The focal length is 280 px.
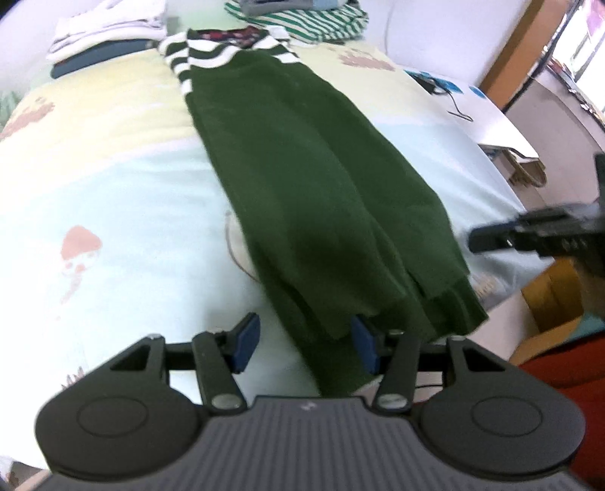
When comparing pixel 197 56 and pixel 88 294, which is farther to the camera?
pixel 197 56

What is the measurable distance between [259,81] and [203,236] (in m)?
0.20

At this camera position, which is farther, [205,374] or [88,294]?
[88,294]

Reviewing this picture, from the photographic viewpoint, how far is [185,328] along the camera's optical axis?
0.563 feet

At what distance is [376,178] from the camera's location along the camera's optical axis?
24.9 cm

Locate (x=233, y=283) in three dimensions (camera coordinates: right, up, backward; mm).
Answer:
(-55, -22, -196)

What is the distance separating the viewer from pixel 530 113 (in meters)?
1.64

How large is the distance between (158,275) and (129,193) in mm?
89

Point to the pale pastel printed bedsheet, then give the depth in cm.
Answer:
(94, 196), 19.9 cm

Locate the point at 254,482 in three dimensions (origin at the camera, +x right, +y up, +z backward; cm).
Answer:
(-0.9, -3.9, -3.5)

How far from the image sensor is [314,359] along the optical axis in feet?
0.57

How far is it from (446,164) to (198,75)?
343 mm

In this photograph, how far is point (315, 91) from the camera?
305mm

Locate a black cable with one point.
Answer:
(449, 93)

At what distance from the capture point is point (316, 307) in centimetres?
18.1

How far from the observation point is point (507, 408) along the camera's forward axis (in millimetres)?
46

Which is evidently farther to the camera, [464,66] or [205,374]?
[464,66]

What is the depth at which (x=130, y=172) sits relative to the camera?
0.22m

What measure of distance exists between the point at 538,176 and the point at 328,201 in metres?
2.16
